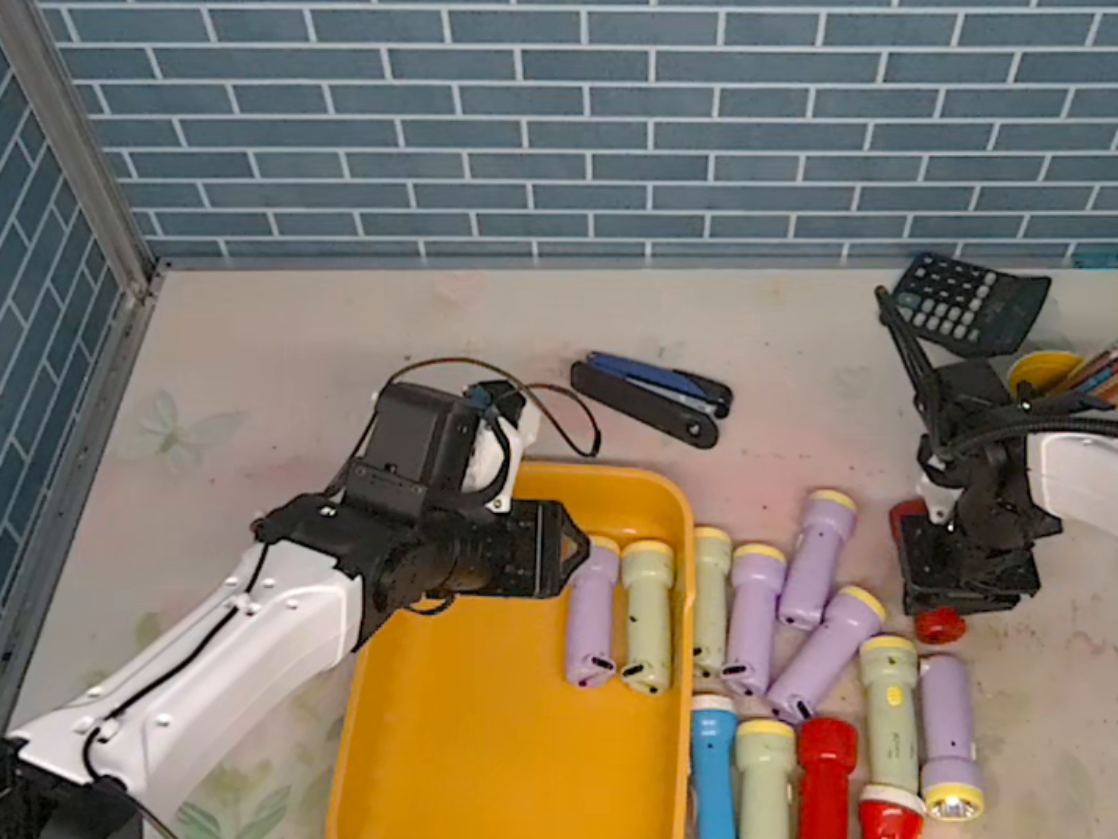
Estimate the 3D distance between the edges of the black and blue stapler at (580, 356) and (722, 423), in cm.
15.4
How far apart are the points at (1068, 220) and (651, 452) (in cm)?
53.4
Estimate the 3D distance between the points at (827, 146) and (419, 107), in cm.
40.8
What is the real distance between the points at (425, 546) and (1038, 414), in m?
0.39
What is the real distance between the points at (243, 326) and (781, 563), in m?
0.61
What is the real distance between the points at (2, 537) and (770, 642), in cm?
68.7
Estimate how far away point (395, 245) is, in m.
1.28
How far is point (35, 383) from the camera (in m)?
1.09
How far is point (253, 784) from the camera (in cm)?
88.5
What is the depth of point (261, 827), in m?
0.86
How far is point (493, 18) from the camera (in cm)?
105.5
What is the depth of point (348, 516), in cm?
64.2
